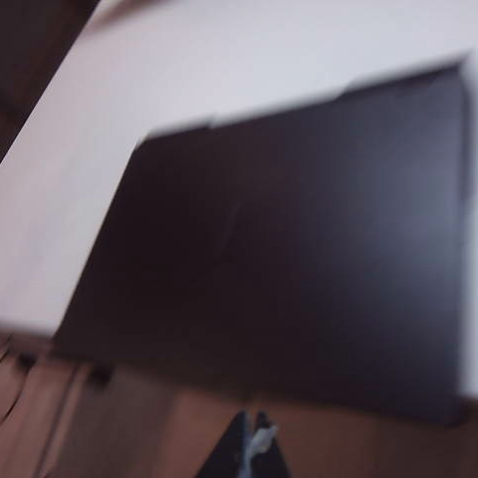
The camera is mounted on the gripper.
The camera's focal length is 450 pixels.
**In this image, how far are the gripper's fingertips from the laptop at (295, 250)? I need it in mm.**
Estimated at 234 mm.

